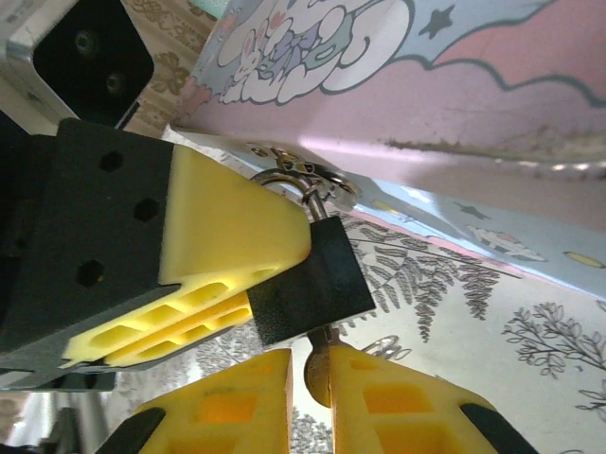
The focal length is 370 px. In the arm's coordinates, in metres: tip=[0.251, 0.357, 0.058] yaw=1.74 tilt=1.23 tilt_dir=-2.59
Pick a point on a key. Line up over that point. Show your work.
Key: pixel (319, 381)
Spot straight below the gripper: (315, 368)
Error right in the picture ≈ -0.001 m
Error up in the picture ≈ -0.002 m
Picture right, in the arm's axes = (cos(yaw), sin(yaw)) = (cos(1.74), sin(1.74)) = (-0.168, 0.986)
Picture up, in the arm's axes = (-sin(yaw), cos(yaw)) = (-0.986, -0.168)
Move = error right · picture right + error up · picture up = -0.001 · (-0.168, 0.986) + (-0.002) · (-0.986, -0.168) = (0.002, -0.001) m
Target = tip + move = (0.251, 0.357) + (0.002, -0.001) = (0.253, 0.356) m
Distance to move = √(0.002² + (-0.001)²) = 0.002 m
Already lined up (within 0.02 m)? 0.002 < 0.02, so yes
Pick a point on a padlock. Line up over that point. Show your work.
Padlock: pixel (312, 278)
Spot straight below the gripper: (315, 368)
Error right in the picture ≈ 0.008 m
Error up in the picture ≈ 0.020 m
Picture right, in the arm's axes = (cos(yaw), sin(yaw)) = (cos(1.74), sin(1.74)) = (-0.168, 0.986)
Picture up, in the arm's axes = (-sin(yaw), cos(yaw)) = (-0.986, -0.168)
Move = error right · picture right + error up · picture up = 0.008 · (-0.168, 0.986) + 0.020 · (-0.986, -0.168) = (-0.021, 0.005) m
Target = tip + move = (0.251, 0.357) + (-0.021, 0.005) = (0.230, 0.362) m
Distance to move = √((-0.021)² + 0.005²) = 0.022 m
Already lined up (within 0.02 m)? 0.022 ≥ 0.02, so no
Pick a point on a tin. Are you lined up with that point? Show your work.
Tin: pixel (492, 105)
Spot straight below the gripper: (315, 368)
Error right in the picture ≈ 0.065 m
Error up in the picture ≈ 0.015 m
Picture right, in the arm's axes = (cos(yaw), sin(yaw)) = (cos(1.74), sin(1.74)) = (-0.168, 0.986)
Picture up, in the arm's axes = (-sin(yaw), cos(yaw)) = (-0.986, -0.168)
Move = error right · picture right + error up · picture up = 0.065 · (-0.168, 0.986) + 0.015 · (-0.986, -0.168) = (-0.026, 0.062) m
Target = tip + move = (0.251, 0.357) + (-0.026, 0.062) = (0.225, 0.419) m
Distance to move = √((-0.026)² + 0.062²) = 0.067 m
Lined up (within 0.02 m)? 0.067 ≥ 0.02, so no
